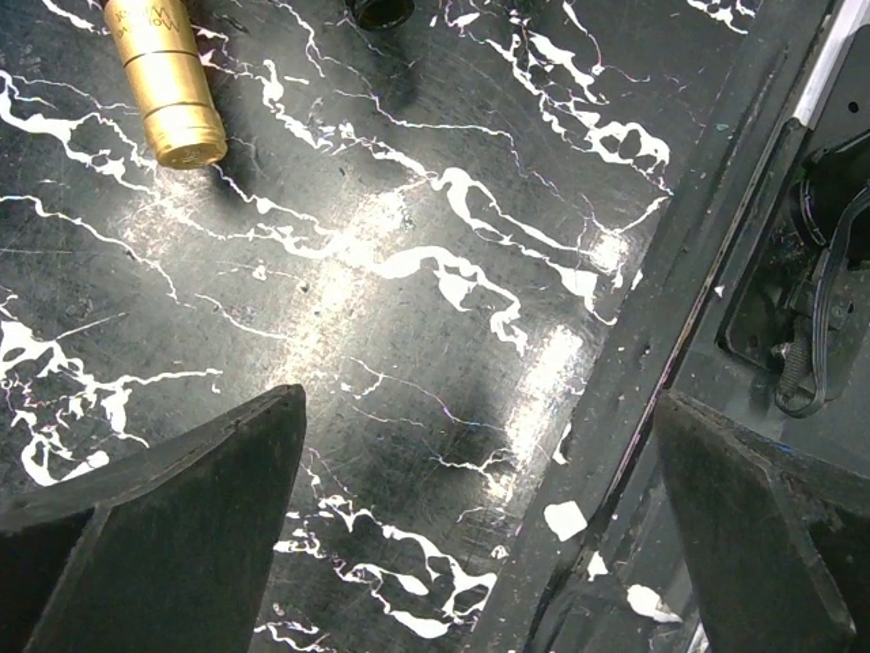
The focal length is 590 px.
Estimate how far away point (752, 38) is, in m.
0.319
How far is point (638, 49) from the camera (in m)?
0.306
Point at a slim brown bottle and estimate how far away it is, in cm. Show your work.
Position in the image: (178, 116)
Endpoints: (132, 90), (201, 67)
Size in pixels = √((201 - 132)² + (90 - 67)²) = 73 px
Real size ≈ 2.8 cm
Distance from the camera = focal length · real size / size in pixels = 590 · 2.8 / 73 = 22.6 cm
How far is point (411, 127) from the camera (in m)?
0.287
